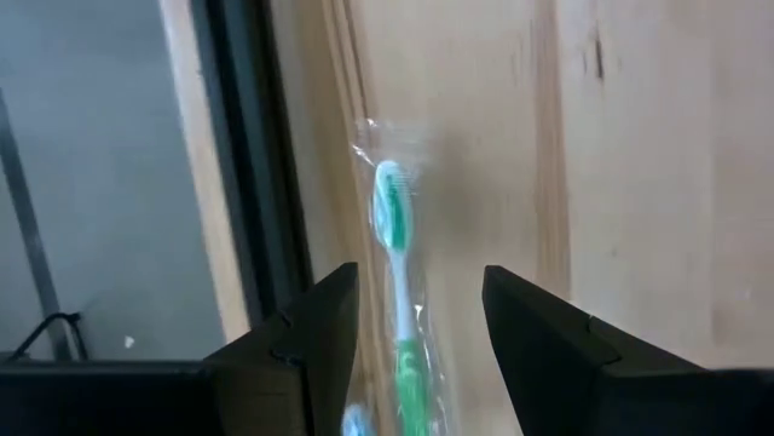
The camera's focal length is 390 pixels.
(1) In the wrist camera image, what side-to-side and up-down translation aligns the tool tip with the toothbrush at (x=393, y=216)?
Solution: Left by 0.9 centimeters; up by 1.0 centimeters
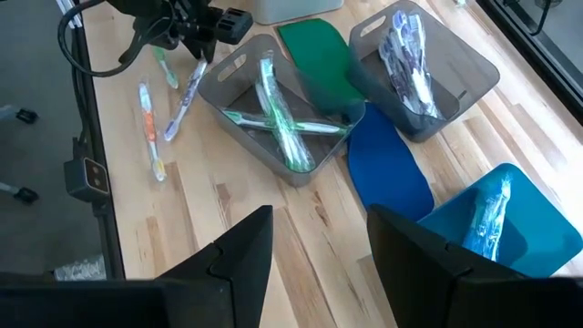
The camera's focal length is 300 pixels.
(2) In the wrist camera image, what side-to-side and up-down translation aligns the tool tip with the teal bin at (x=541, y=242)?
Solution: Right by 31.0 centimeters; down by 17.7 centimeters
